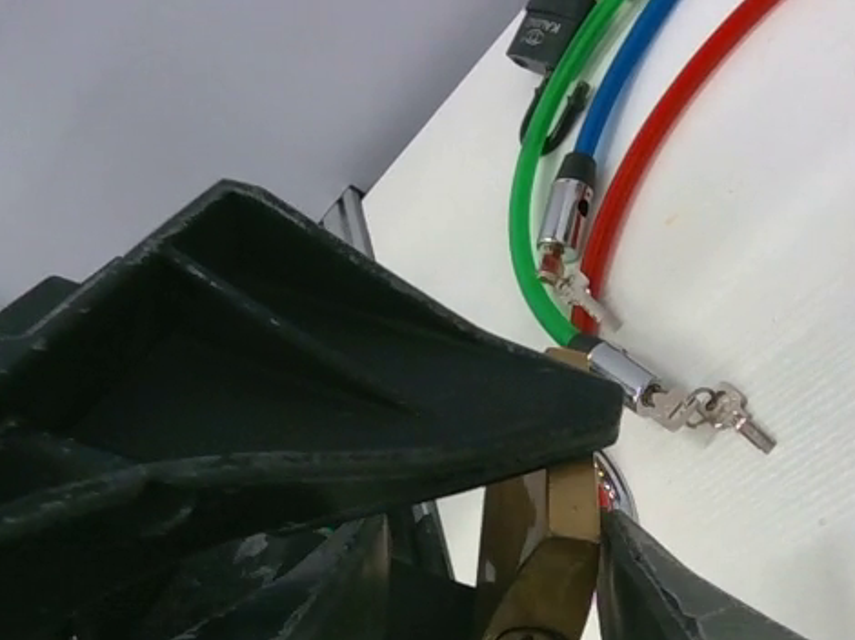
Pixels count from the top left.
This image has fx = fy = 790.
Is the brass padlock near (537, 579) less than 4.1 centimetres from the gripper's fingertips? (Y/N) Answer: Y.
